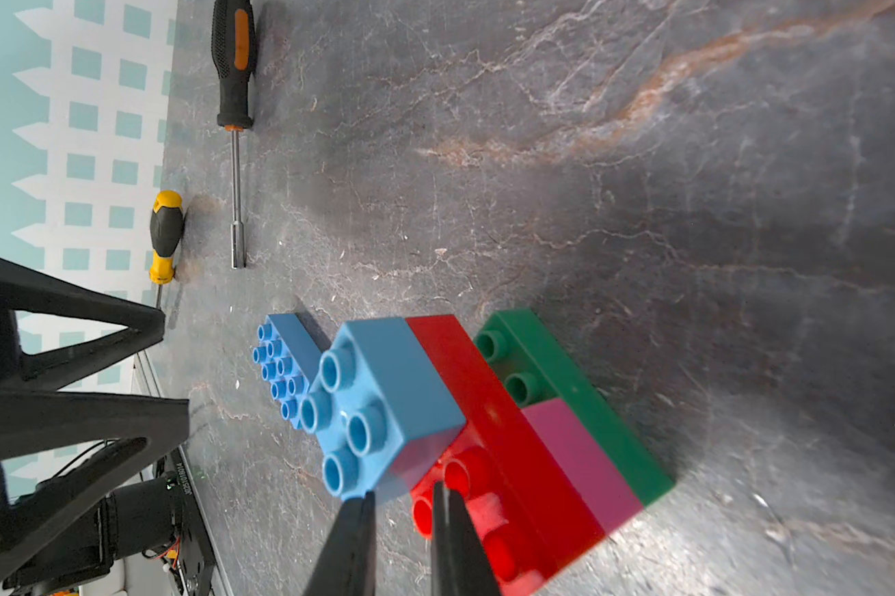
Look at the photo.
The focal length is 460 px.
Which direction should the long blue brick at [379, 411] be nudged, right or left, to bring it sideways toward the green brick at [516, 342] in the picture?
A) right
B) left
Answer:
A
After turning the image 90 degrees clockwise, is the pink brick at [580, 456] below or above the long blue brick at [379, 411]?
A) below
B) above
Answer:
A
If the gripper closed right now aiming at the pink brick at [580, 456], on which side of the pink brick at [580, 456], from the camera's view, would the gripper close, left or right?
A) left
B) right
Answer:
A
